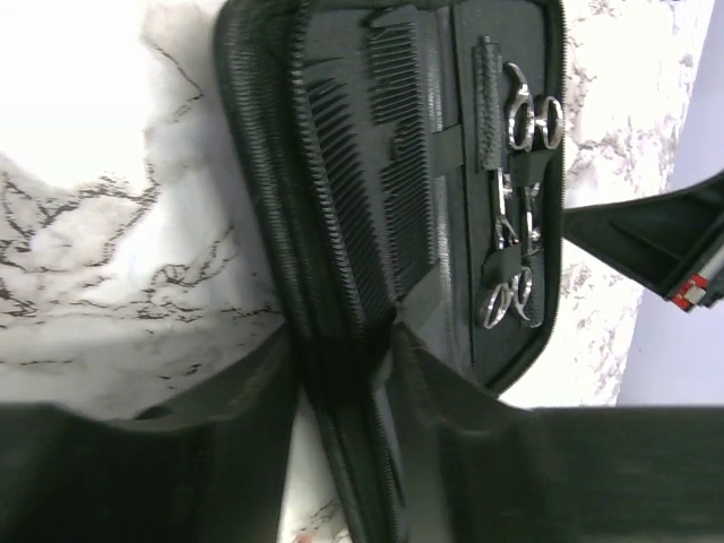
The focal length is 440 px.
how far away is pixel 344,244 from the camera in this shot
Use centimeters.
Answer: Around 13.4 centimetres.
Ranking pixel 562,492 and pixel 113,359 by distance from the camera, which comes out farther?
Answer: Pixel 113,359 is further away.
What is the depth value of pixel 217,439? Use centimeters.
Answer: 6.1 centimetres, roughly.
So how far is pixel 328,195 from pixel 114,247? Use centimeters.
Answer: I get 5.5 centimetres.
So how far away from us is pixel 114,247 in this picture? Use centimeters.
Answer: 10.5 centimetres.
